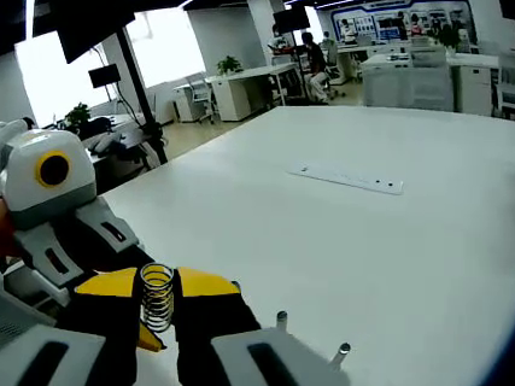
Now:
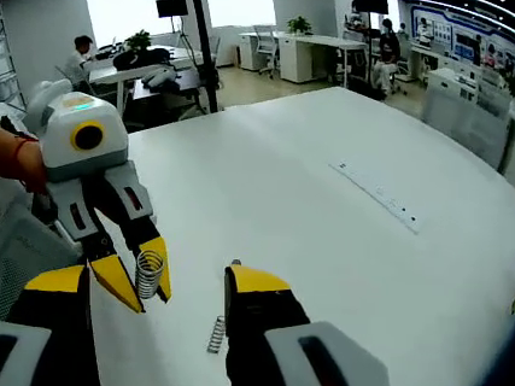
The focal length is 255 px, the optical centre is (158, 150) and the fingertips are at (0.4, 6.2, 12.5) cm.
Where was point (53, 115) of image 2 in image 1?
[13, 150]
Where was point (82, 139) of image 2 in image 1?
[48, 173]
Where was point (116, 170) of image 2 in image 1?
[87, 208]
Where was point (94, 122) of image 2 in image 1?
[58, 151]
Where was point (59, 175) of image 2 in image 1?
[28, 220]
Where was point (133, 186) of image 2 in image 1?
[110, 220]
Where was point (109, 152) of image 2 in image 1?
[77, 187]
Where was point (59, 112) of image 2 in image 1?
[19, 146]
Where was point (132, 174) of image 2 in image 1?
[105, 209]
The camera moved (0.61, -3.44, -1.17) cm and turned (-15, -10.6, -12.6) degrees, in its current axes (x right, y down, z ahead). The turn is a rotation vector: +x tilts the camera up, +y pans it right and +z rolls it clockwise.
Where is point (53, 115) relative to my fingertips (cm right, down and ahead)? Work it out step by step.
In image 1: (13, 150)
Lens distortion: noticeable, but triangulation still works here
With the camera's turn undone = (13, 150) rotated by (15, 10.6, 12.6) degrees = (75, 59)
Disparity in y = 59 − 115 = -56 px
Pixels from centre = 59 − 150 = -91 px
Depth = (focal length × move down − pixels from centre × move ahead) / disparity = (255 × (-3.44) − (-91) × (-1.17)) / (-56) = (-877.2 − 106.47) / (-56) = -983.67 / (-56) = 17.6 cm
Right of the camera ≈ -7.8 cm
Down from the camera ≈ -2.6 cm
Offset = (right, down, depth) − fingertips = (-7.8, -2.6, 17.6) − (0.4, 6.2, 12.5) = (-8.2, -8.8, 5.1) cm
If I closed now, would that point be between the fingertips? no
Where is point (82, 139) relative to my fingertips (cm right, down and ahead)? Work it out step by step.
In image 1: (48, 173)
Lens distortion: small
With the camera's turn undone = (48, 173) rotated by (15, 10.6, 12.6) degrees = (104, 88)
Disparity in y = 88 − 139 = -51 px
Pixels from centre = 88 − 150 = -62 px
Depth = (focal length × move down − pixels from centre × move ahead) / disparity = (255 × (-3.44) − (-62) × (-1.17)) / (-51) = (-877.2 − 72.54) / (-51) = -949.74 / (-51) = 18.6 cm
Right of the camera ≈ -5.8 cm
Down from the camera ≈ -0.9 cm
Offset = (right, down, depth) − fingertips = (-5.8, -0.9, 18.6) − (0.4, 6.2, 12.5) = (-6.2, -7.1, 6.1) cm
If I closed now, would that point be between the fingertips? no
